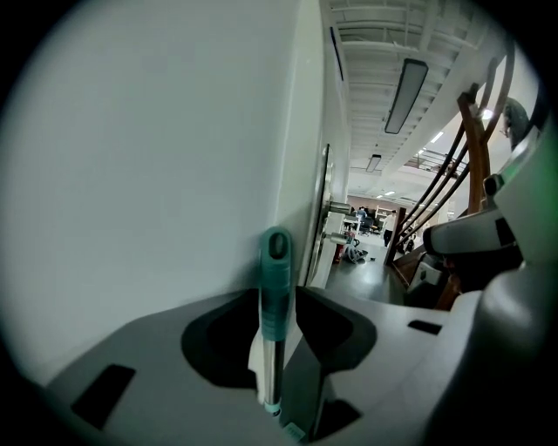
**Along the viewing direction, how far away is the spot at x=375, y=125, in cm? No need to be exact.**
Around 167 centimetres.

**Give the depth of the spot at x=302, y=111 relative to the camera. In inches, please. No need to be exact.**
Around 4 inches.

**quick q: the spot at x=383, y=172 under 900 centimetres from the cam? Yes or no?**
Yes.

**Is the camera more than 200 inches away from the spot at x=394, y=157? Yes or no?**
No.

